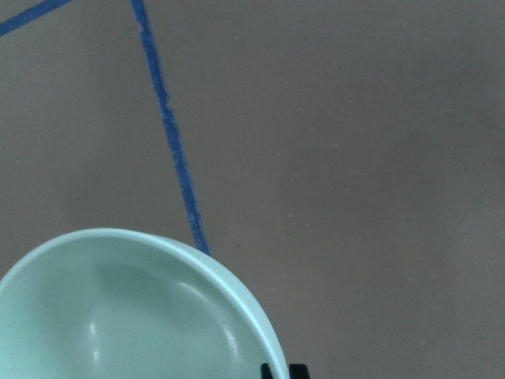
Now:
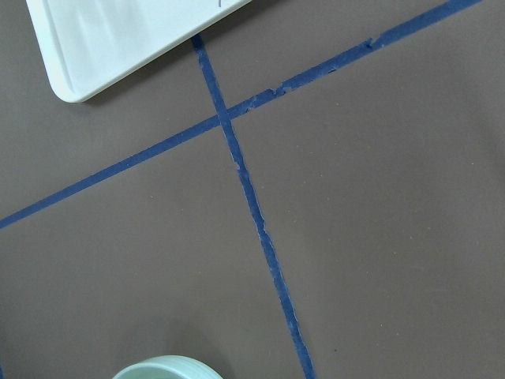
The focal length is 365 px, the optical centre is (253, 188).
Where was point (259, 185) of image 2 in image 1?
[164, 51]
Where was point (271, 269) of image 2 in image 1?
[173, 153]
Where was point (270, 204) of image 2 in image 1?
[175, 73]
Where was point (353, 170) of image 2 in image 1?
[272, 31]
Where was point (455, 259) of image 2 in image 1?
[375, 136]
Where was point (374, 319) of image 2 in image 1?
[282, 208]
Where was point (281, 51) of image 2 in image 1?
out of view
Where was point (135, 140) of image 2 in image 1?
out of view
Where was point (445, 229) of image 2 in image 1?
[368, 101]
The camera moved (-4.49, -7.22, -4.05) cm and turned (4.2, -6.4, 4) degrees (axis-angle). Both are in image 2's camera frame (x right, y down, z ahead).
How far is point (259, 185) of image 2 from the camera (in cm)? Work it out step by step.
Match in image 1: (164, 51)
Lens distortion: small
Without the rotation = (164, 51) rotated by (-4.2, 6.4, -4) degrees = (200, 88)
Parallax in y = 88 - 185 = -97 px
Pixels from centre = 88 - 188 = -100 px
Depth = (focal length · move down - pixels from centre · move ahead) / parallax = (365 · (-7.22) - (-100) · (-4.05)) / (-97) = (-2635.3 - 405) / (-97) = -3040.3 / (-97) = 31.3 cm
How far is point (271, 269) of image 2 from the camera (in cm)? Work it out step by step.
Match in image 1: (173, 153)
Lens distortion: small
Without the rotation = (173, 153) rotated by (-4.2, 6.4, -4) degrees = (214, 184)
Parallax in y = 184 - 269 = -85 px
Pixels from centre = 184 - 188 = -4 px
Depth = (focal length · move down - pixels from centre · move ahead) / parallax = (365 · (-7.22) - (-4) · (-4.05)) / (-85) = (-2635.3 - 16.2) / (-85) = -2651.5 / (-85) = 31.2 cm
